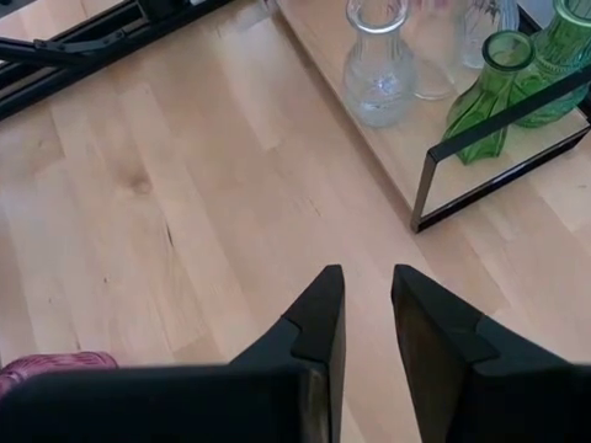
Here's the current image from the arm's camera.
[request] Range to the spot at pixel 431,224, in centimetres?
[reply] About 41.1 centimetres from the camera.
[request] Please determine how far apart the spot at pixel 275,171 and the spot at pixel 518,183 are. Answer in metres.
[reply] About 0.273 metres, straight-line.
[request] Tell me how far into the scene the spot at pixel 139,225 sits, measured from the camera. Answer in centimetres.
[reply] I'd estimate 49.0 centimetres.
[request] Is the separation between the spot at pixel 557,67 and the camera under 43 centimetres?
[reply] Yes.
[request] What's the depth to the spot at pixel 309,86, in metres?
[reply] 0.504 metres or so.
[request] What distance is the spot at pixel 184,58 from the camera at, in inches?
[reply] 22.1 inches, roughly.
